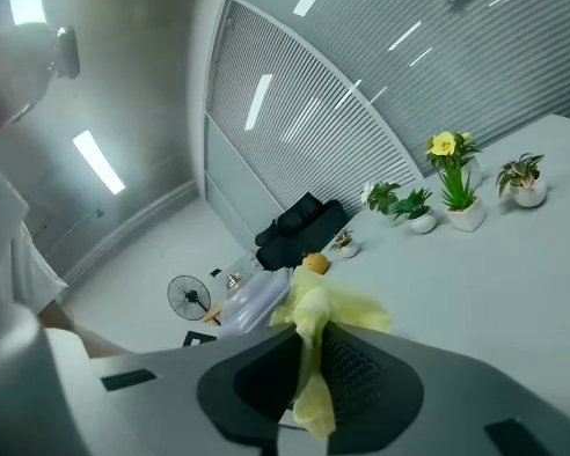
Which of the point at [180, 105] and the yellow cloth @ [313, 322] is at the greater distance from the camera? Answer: point at [180, 105]
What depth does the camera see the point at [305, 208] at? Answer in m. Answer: 1.14
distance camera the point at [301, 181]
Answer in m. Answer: 1.24
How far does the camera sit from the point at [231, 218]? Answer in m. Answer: 3.09
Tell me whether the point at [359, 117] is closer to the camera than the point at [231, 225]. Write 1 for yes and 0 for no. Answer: 1
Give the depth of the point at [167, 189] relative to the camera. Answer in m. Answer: 3.30
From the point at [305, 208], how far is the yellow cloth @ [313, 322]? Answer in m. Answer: 1.07
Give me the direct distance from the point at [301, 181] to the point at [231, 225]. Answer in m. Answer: 2.43
